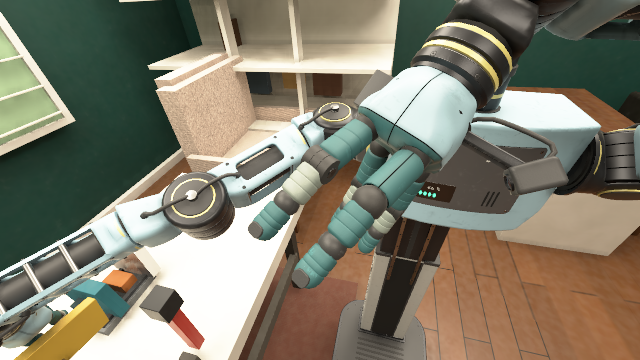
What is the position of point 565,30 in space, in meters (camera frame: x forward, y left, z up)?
(0.185, -0.175, 0.106)

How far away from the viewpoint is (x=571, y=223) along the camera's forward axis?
1.769 metres

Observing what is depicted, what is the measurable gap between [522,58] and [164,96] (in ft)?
10.055

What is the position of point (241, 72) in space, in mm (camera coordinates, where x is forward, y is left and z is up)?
(2246, 678, 928)

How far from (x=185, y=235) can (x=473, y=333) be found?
1671 mm

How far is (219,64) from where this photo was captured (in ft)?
6.634

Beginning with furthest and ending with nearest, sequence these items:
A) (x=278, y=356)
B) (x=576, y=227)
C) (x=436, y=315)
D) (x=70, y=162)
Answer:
1. (x=70, y=162)
2. (x=576, y=227)
3. (x=436, y=315)
4. (x=278, y=356)

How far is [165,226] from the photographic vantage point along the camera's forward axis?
37.6cm

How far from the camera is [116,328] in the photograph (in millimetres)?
870

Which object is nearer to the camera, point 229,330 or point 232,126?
point 229,330

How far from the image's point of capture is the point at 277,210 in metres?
0.146

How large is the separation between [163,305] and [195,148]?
1439 millimetres

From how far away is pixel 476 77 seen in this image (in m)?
0.156

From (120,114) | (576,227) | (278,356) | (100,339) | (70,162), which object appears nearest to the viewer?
(100,339)

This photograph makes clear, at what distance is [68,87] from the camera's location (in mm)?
2056

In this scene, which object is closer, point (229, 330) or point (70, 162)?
point (229, 330)

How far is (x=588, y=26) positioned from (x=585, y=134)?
0.958ft

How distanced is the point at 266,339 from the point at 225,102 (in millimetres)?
1690

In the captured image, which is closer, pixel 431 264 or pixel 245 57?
pixel 431 264

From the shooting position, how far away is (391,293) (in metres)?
1.050

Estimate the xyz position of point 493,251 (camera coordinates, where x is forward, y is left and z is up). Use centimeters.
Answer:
(193.9, -129.3, -53.3)

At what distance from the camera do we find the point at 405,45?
2.631 metres

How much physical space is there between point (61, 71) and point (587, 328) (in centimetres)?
395.2
